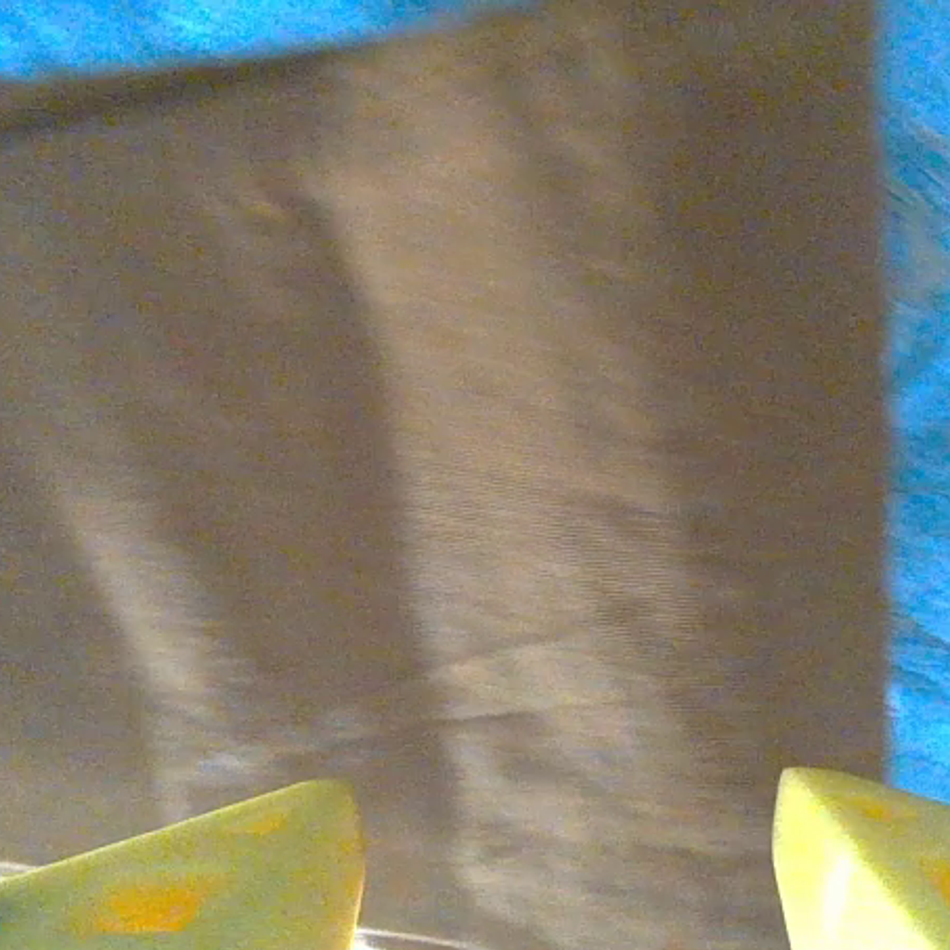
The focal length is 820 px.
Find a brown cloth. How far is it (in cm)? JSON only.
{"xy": [384, 418], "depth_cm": 18.5}
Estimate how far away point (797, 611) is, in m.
0.17
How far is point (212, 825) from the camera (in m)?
0.08
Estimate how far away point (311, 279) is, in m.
0.18
